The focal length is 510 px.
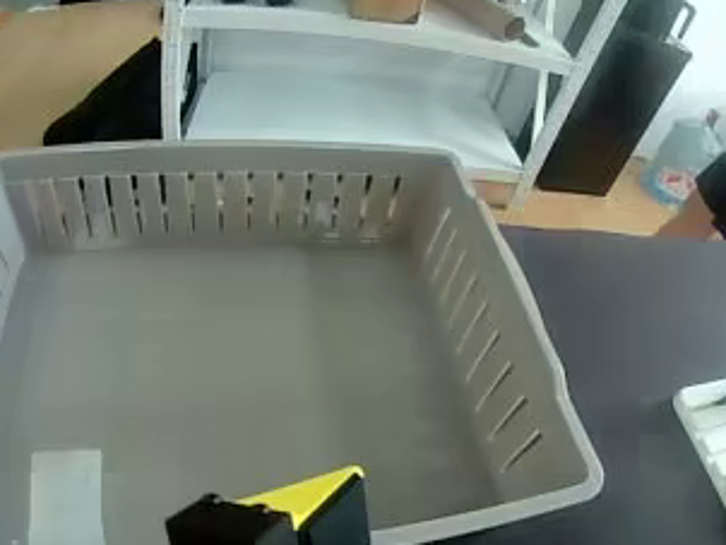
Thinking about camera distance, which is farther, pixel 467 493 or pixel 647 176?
pixel 647 176

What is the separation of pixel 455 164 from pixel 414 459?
18.7 centimetres

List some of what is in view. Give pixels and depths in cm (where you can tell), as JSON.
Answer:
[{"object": "pale slip", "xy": [63, 500]}, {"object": "box", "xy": [525, 428], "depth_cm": 23.5}]

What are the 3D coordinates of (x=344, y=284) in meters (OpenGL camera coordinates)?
(-0.012, -0.008, -0.346)

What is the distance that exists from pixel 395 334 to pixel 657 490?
0.196 meters

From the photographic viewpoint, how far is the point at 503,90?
5.889 feet

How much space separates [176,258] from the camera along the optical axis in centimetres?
33.7

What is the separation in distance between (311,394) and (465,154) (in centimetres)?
143.7

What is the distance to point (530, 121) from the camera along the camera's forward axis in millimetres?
1646

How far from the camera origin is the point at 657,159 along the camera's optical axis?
1.906 meters

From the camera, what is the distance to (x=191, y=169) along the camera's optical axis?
31.6 centimetres

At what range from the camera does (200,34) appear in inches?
63.62

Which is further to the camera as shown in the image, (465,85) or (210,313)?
(465,85)

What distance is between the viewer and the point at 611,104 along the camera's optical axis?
1533 mm

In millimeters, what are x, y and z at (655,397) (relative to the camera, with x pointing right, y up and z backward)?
(202, -91, -307)

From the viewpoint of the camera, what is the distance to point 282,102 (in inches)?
64.24

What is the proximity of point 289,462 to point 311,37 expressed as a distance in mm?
1714

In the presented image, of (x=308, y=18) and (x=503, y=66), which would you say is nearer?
(x=308, y=18)
